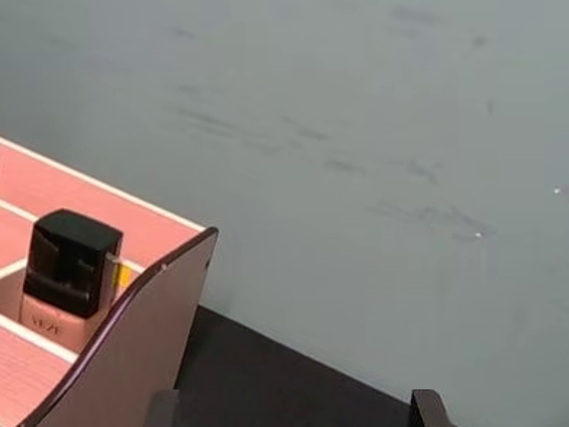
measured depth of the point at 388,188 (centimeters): 45.0
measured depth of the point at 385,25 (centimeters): 41.9
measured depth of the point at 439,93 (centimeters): 42.0
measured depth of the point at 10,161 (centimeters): 37.4
